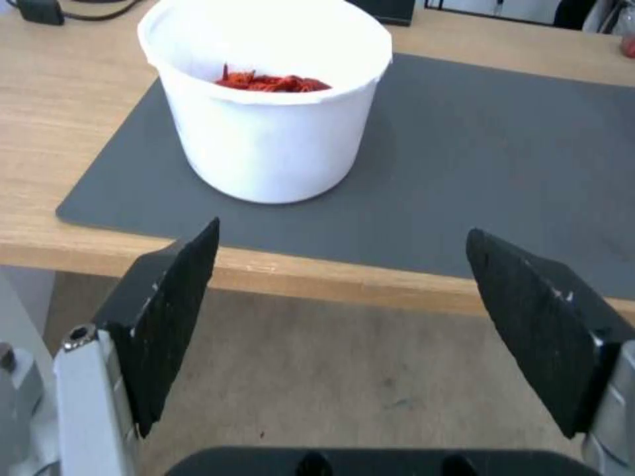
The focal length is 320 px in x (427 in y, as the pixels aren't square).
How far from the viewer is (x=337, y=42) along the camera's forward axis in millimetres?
382

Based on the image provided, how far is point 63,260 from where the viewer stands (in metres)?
0.268

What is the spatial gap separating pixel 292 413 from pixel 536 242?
870 millimetres

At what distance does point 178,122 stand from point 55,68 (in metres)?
0.257

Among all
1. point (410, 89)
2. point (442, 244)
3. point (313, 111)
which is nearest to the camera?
point (313, 111)

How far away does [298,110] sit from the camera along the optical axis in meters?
0.247

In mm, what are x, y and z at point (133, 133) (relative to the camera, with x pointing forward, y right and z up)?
(354, -199, 89)

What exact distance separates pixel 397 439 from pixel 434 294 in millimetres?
839

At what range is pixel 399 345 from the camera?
117.6 centimetres

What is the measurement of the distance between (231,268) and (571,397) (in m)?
0.232

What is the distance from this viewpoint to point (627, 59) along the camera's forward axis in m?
0.679

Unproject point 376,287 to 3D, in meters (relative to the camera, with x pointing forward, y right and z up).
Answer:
(0.277, 0.052, -0.030)

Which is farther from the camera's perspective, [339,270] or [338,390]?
[338,390]

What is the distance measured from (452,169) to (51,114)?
45.6 cm

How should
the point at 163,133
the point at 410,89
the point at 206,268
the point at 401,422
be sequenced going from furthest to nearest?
the point at 401,422 > the point at 410,89 > the point at 163,133 > the point at 206,268

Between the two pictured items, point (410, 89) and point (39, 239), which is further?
point (410, 89)

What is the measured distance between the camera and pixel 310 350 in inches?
45.29

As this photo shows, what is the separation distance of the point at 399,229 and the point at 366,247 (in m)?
0.040

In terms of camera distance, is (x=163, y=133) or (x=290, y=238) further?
(x=163, y=133)

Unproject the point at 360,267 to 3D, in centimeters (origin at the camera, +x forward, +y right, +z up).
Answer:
(28.0, 3.9, -1.7)

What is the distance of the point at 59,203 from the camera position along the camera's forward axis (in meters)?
0.285

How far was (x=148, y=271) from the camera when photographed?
0.092 meters

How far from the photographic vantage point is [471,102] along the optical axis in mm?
480
